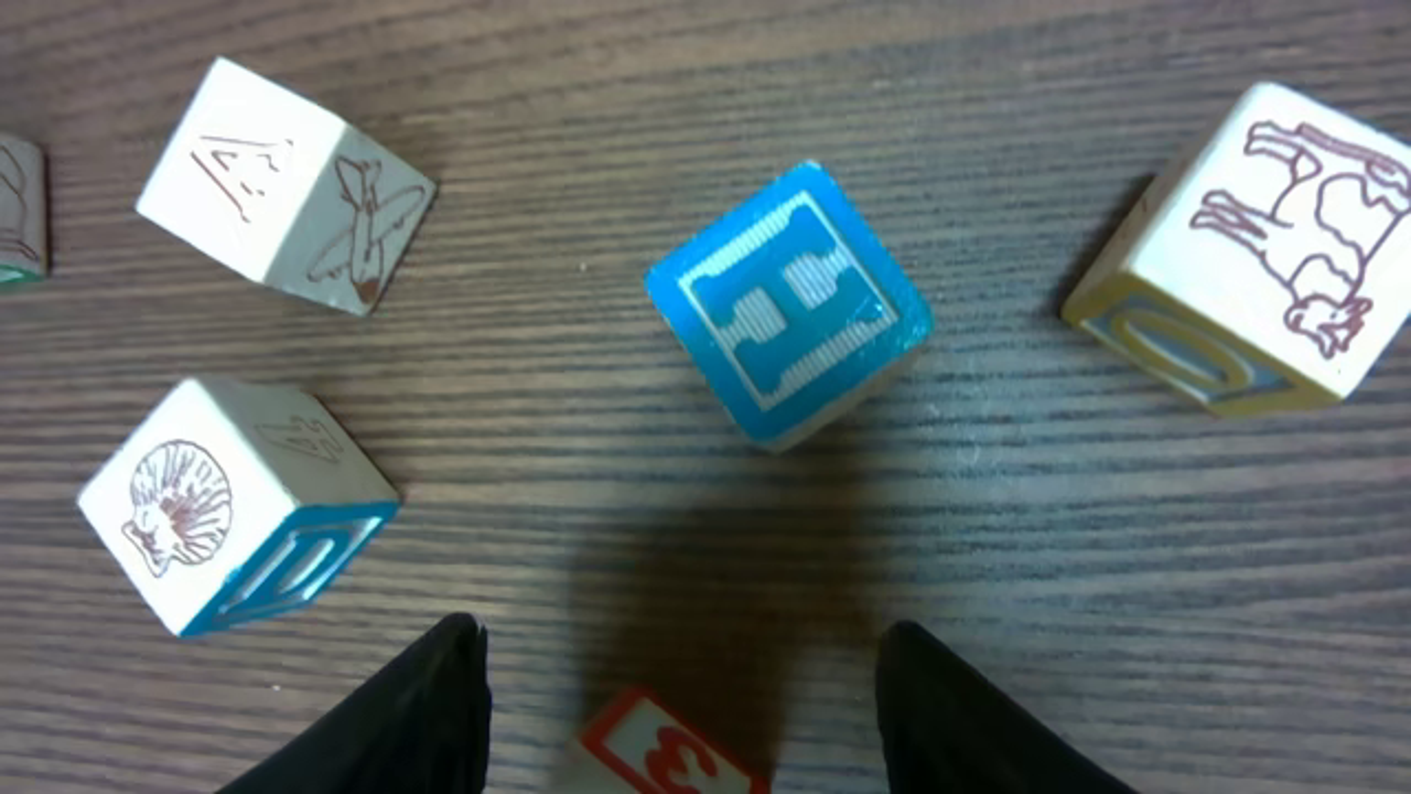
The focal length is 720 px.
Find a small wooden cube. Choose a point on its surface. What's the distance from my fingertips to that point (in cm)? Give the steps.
Where the fingertips would meet: at (697, 656), depth ≈ 9.5 cm
Small wooden cube: at (296, 201), depth ≈ 11.9 cm
Forward = object depth - fingertip depth = 11.9 - 9.5 = 2.4 cm
Right of the fingertips ≈ -6.7 cm
Down from the fingertips ≈ -6.7 cm
Total distance = √(forward² + right² + down²) = √(2.4² + (-6.7)² + (-6.7)²) = 9.8 cm
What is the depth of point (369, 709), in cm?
6.7
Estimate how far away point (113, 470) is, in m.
0.117
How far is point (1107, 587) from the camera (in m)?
0.117
